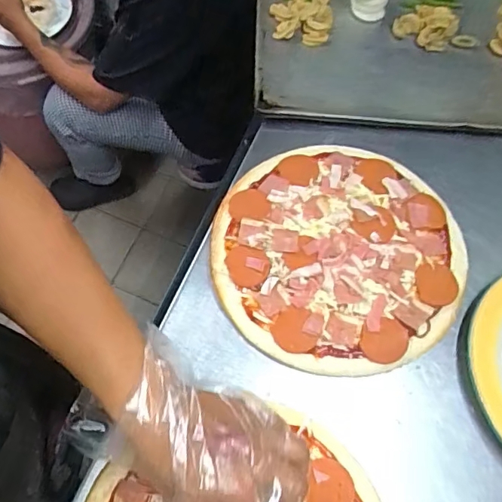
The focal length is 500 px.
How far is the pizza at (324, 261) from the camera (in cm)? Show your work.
Endpoints: (209, 261), (467, 261)
Physical size ≈ 27.4 cm
Apparent size = 467 − 209 = 258 px
Distance = focal length × physical size / apparent size = 500 × 27.4 / 258 = 53.1 cm
